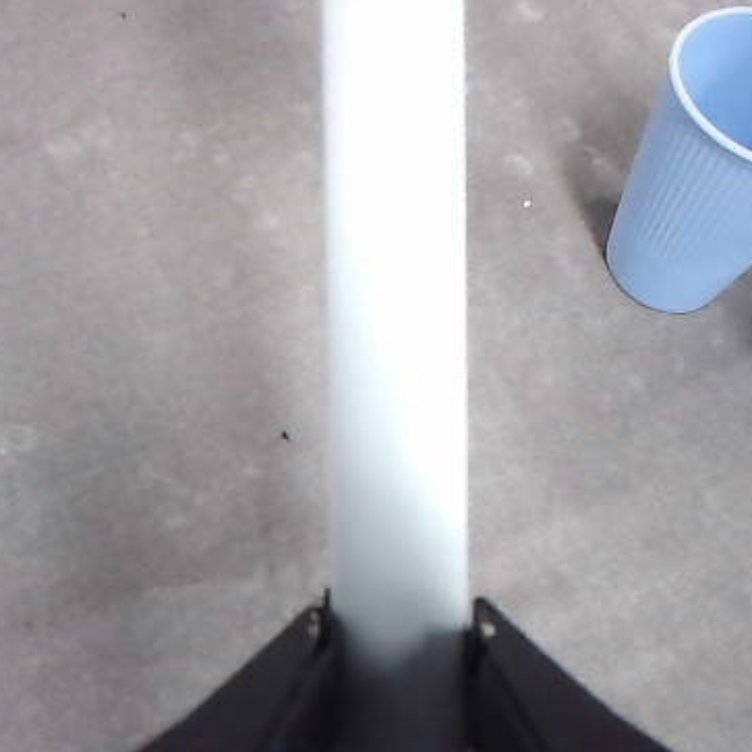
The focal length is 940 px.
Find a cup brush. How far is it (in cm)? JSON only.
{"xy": [392, 317], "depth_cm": 11.4}
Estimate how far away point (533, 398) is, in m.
0.403
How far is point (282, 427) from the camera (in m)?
0.378
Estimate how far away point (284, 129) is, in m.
0.452
